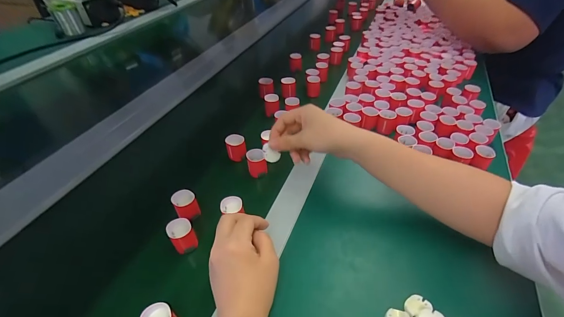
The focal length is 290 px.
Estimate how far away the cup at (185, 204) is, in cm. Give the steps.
Endpoints: (178, 190), (192, 219)
Actual size ≈ 4.4 cm
Apparent size = √((192 - 178)² + (219 - 190)²) = 32 px
Distance from the camera = focal length × actual size / apparent size = 290 × 4.4 / 32 = 39.9 cm
